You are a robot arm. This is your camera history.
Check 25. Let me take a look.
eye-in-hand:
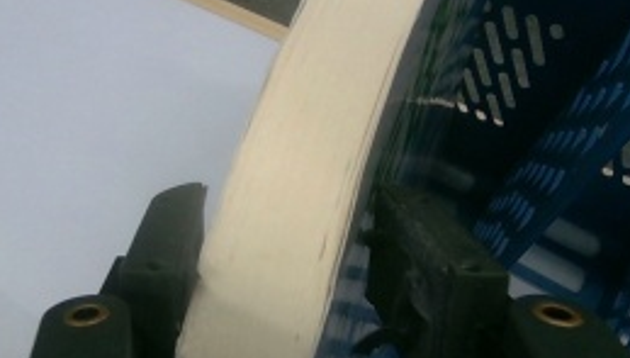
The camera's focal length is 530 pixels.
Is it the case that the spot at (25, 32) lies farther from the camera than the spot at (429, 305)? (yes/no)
Yes
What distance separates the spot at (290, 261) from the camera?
I'd say 80 mm.
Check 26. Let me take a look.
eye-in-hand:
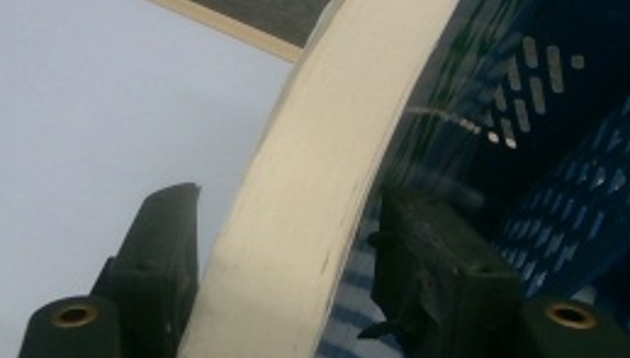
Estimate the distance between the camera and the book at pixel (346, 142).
Depth: 76 mm.
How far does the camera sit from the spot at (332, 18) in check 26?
Close to 92 mm.
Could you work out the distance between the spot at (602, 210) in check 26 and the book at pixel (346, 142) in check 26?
It comes to 141 mm.
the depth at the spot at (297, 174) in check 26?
It's 77 mm away.
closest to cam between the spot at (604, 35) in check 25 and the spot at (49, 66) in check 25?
Should be the spot at (604, 35) in check 25.
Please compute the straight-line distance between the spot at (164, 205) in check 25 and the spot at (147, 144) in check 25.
Estimated: 294 mm.
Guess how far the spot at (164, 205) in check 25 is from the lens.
The depth is 92 mm.
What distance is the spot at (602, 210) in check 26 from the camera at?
Estimated at 185 mm.
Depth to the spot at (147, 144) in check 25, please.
Roughly 370 mm.
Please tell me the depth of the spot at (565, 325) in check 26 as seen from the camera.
About 70 mm.
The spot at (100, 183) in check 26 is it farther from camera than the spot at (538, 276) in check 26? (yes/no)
Yes
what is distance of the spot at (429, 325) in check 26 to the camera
Depth: 82 mm.
